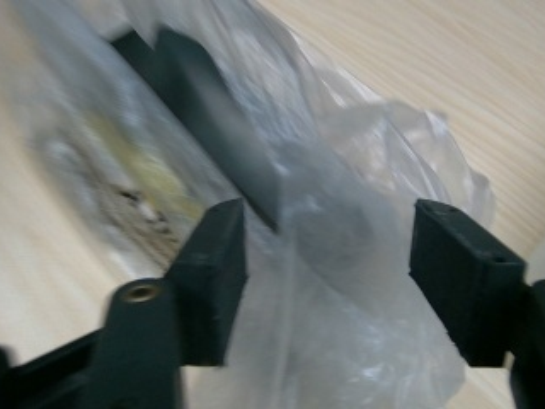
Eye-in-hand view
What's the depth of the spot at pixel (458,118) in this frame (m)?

0.272

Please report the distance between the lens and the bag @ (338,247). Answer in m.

0.221

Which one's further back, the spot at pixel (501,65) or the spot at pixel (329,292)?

spot at pixel (501,65)

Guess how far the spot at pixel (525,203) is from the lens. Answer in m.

0.244

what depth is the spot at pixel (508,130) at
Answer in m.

0.270

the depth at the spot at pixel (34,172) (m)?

0.236

